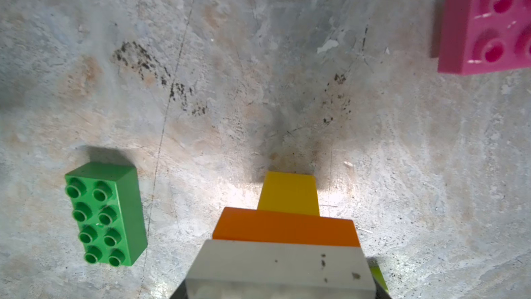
[request] Is the pink brick located at column 497, row 16 closer to the camera than the dark green brick located at column 103, row 189? Answer closer if so, farther if not.
[reply] Closer.
[request] relative to the dark green brick located at column 103, row 189, is the pink brick located at column 497, row 16 down or up in the photo
[reply] Up.
[request] Moving the dark green brick located at column 103, row 189 horizontally to reach the pink brick located at column 497, row 16: right or left?
[reply] Right.
